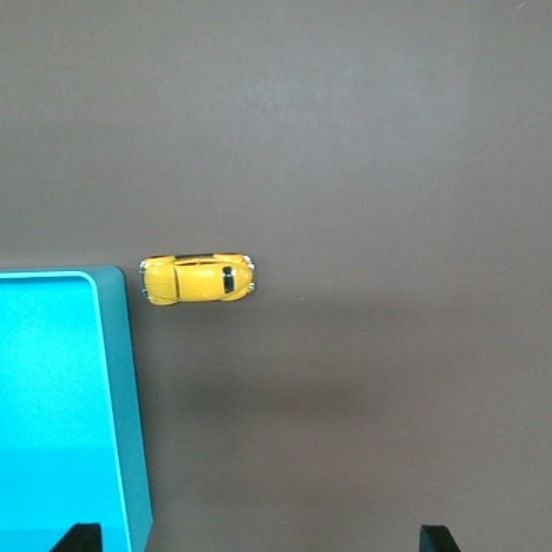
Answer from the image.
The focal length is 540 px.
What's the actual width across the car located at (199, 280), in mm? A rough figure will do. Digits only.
45

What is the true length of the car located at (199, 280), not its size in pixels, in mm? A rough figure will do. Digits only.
108

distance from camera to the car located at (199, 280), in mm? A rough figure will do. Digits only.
509

